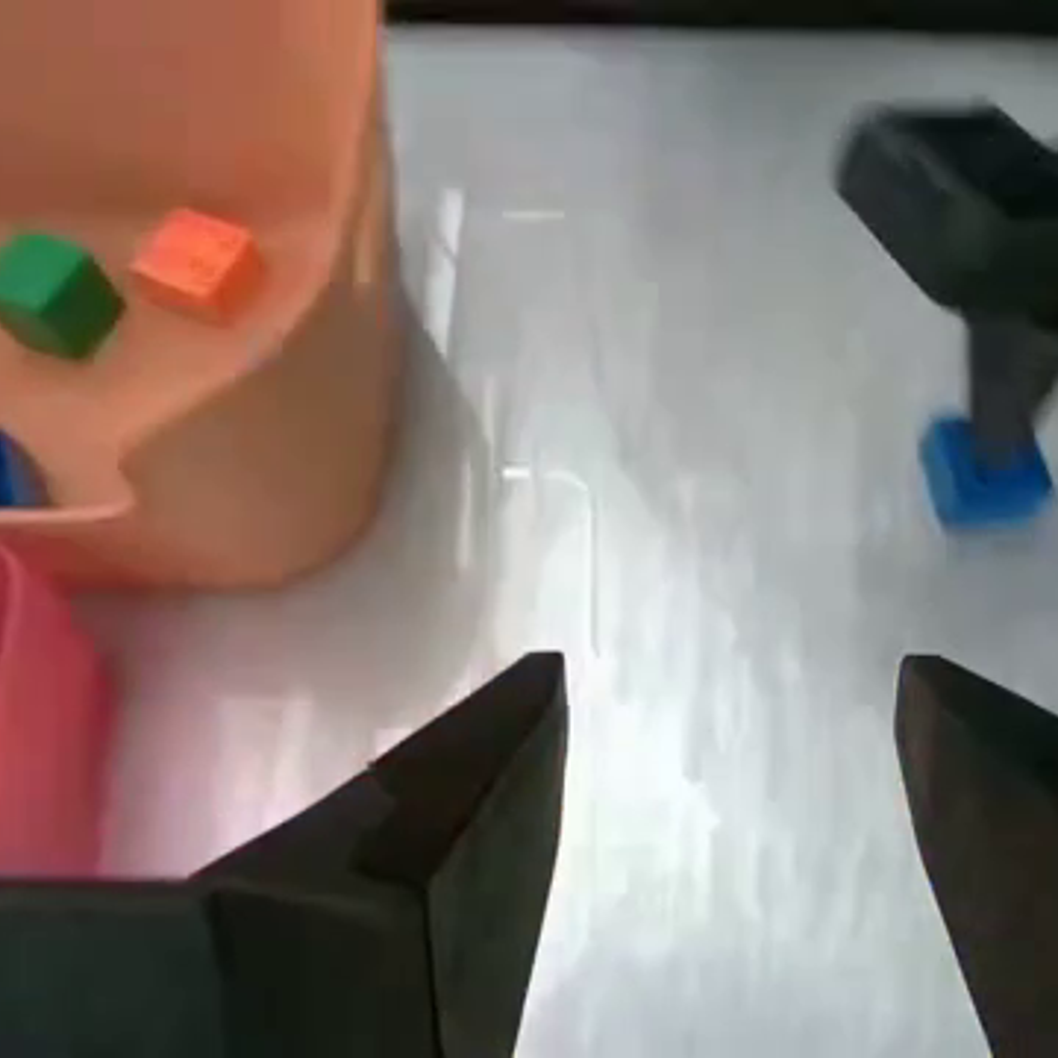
Edge to edge, the orange block at pixel x=195, y=265 spans 4 centimetres.
The z-distance from the camera to the blue cube at pixel x=980, y=495 is 30 centimetres.
